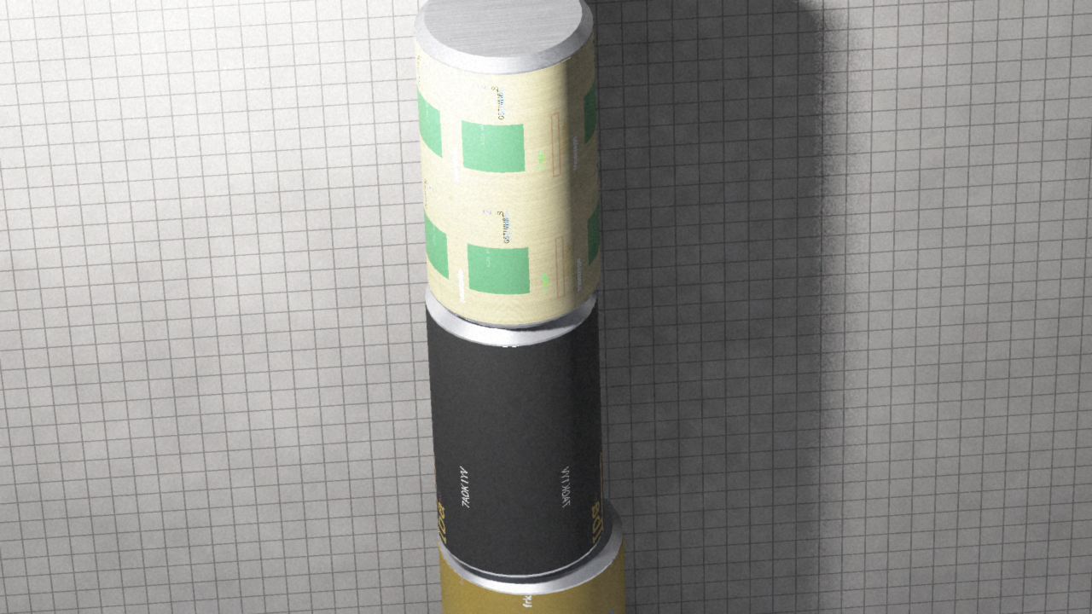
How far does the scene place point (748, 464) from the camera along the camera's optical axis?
188.4cm

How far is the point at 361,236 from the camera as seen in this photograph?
70.92 inches

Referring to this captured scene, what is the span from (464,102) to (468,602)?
24.2 centimetres

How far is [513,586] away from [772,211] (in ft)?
0.599

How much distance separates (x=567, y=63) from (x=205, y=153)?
0.192 m

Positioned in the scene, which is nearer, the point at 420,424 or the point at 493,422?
the point at 493,422

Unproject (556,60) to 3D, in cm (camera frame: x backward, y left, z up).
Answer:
(-164.1, -0.4, 8.9)

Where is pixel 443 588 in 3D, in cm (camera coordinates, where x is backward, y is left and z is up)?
(-181.4, 4.1, -11.3)

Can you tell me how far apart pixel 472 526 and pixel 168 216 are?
0.565 ft

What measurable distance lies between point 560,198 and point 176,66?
173mm

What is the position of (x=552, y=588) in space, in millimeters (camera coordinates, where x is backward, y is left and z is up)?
(-1781, -3, -111)

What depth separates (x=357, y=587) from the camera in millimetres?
1907

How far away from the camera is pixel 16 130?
1759mm

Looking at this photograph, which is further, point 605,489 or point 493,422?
point 605,489

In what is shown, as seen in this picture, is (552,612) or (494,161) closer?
(494,161)

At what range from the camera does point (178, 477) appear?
6.121 ft

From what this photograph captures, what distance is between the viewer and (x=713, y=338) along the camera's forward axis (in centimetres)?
184.4

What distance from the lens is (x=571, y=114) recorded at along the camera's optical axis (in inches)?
65.33

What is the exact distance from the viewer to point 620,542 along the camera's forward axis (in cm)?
180.3

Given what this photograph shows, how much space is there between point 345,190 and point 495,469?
131mm

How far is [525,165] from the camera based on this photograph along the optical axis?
5.450 ft
